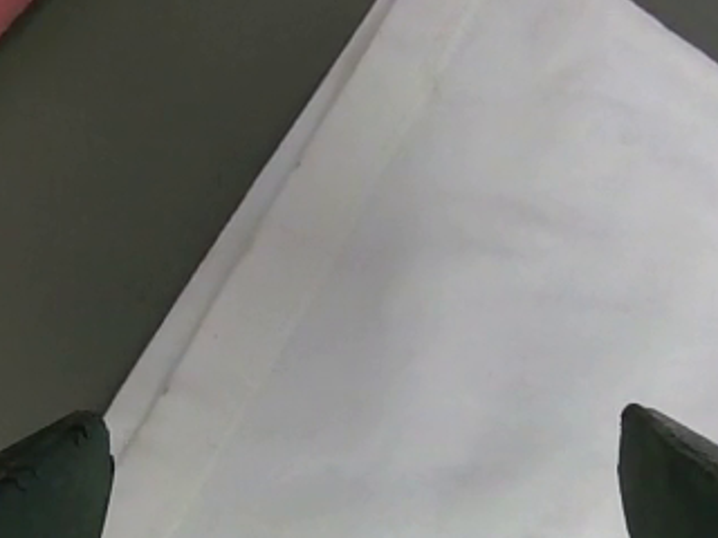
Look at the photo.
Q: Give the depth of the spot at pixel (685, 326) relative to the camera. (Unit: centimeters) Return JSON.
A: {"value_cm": 24.2}
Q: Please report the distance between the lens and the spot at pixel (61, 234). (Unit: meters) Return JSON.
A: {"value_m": 0.219}
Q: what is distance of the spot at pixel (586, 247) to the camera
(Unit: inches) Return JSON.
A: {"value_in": 9.4}
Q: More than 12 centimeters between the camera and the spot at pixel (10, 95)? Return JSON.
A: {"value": true}
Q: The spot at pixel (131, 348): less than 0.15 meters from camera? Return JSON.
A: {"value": false}
